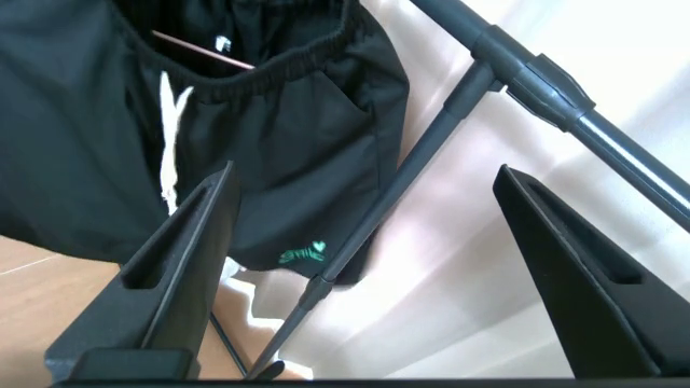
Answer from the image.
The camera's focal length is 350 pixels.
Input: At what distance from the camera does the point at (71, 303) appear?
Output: about 1.080m
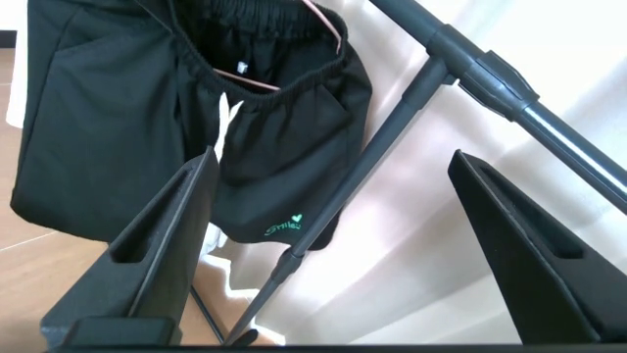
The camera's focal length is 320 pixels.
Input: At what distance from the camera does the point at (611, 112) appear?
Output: about 0.331m
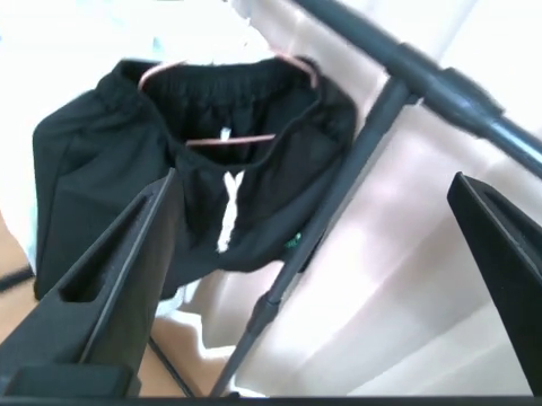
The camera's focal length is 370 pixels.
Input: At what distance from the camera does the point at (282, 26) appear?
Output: about 0.566m
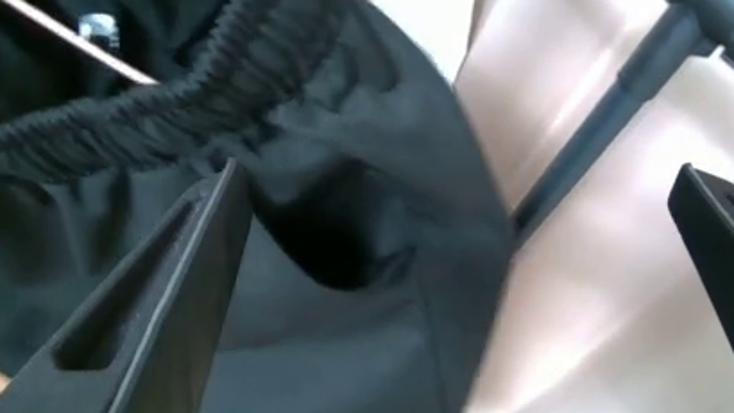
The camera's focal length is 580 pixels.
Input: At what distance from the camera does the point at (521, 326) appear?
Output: about 0.704m
